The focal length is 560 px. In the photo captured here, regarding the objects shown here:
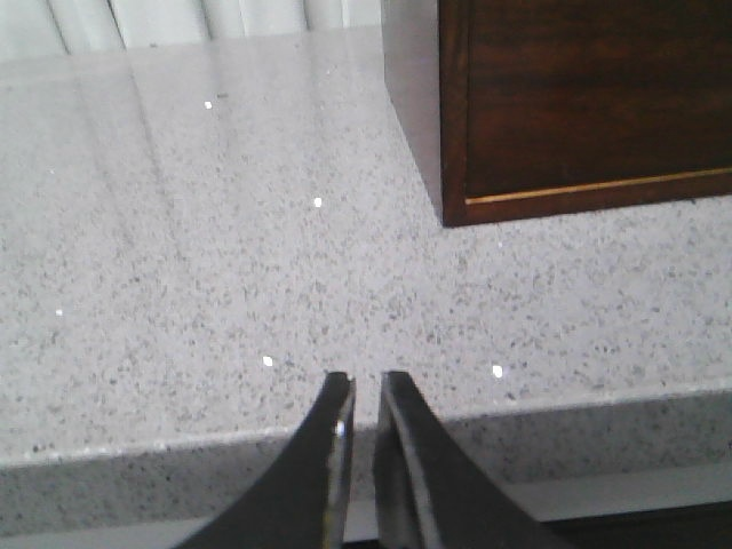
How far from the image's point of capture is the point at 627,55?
0.801ft

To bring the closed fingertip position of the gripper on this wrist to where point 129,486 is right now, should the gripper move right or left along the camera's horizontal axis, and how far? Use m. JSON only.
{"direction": "left", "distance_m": 0.080}

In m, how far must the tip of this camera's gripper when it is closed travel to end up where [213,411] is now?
0.103

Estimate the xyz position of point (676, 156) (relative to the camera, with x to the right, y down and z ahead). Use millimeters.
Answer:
(147, -45, 270)

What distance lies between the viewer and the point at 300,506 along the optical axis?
0.069 meters

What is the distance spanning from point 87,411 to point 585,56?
244mm

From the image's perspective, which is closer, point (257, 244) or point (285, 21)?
point (257, 244)

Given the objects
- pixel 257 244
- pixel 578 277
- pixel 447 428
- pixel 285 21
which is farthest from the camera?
pixel 285 21

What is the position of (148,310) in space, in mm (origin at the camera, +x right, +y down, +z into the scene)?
(-98, 26, 254)

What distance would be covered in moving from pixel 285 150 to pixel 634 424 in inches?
11.35

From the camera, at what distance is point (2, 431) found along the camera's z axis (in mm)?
203

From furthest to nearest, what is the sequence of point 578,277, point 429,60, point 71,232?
point 71,232 > point 429,60 > point 578,277

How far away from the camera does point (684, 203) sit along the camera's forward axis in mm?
281

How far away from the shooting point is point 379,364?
212 mm

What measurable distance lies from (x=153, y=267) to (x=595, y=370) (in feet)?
0.685

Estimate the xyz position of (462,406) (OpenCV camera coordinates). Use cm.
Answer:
(3.3, 5.2, 19.1)

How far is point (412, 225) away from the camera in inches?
11.53

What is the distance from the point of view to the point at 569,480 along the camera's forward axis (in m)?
0.199

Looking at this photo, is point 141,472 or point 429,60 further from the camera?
point 429,60

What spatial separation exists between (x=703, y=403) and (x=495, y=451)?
0.069m

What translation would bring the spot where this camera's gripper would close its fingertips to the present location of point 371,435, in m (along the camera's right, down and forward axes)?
(0.002, 0.028, 0.073)

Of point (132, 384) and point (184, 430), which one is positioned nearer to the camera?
point (184, 430)

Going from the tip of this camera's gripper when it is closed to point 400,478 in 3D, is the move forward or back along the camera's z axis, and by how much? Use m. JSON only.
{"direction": "back", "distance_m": 0.036}

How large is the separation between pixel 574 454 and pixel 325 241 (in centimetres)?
15.1

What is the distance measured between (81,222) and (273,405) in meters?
0.204

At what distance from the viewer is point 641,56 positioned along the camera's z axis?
245 mm

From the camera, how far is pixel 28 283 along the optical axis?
28.4cm
